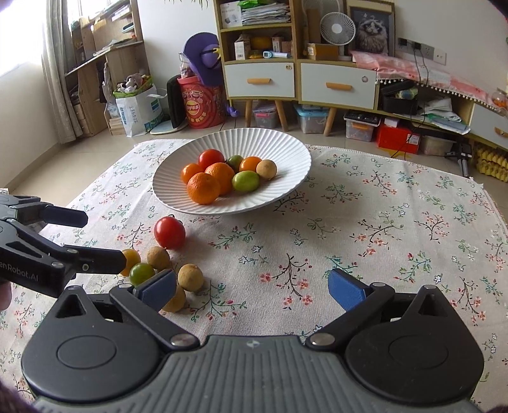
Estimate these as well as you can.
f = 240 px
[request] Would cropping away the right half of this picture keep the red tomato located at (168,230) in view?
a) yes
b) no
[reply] a
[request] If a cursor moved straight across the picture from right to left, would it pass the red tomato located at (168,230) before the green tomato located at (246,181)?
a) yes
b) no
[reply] b
